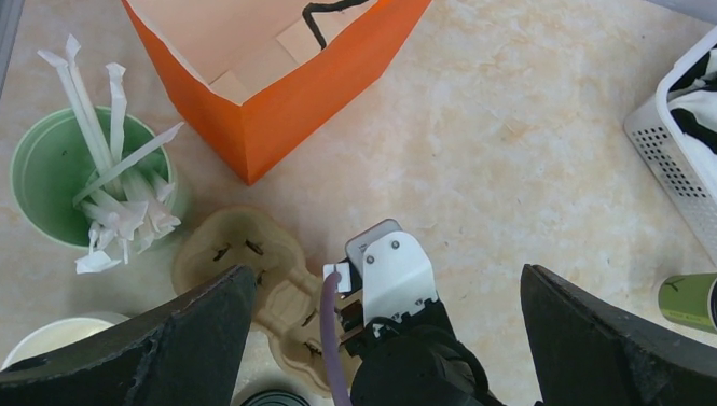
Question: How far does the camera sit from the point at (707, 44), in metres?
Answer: 0.566 metres.

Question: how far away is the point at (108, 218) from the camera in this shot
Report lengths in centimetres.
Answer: 29.1 centimetres.

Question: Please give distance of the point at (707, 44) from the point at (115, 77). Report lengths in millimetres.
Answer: 664 millimetres.

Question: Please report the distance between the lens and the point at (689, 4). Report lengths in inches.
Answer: 26.8 inches.

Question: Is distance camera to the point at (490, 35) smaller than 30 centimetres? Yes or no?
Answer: No.

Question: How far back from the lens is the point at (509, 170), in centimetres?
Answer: 59.5 centimetres.

